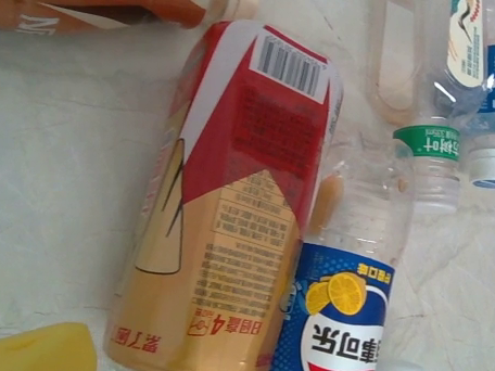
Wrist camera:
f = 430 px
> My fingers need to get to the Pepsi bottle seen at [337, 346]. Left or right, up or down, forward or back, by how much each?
Right: 13 millimetres; down: 66 millimetres; forward: 61 millimetres.
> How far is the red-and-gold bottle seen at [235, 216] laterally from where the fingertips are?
Left: 25 millimetres.
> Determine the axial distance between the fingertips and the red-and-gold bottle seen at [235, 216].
64 millimetres.
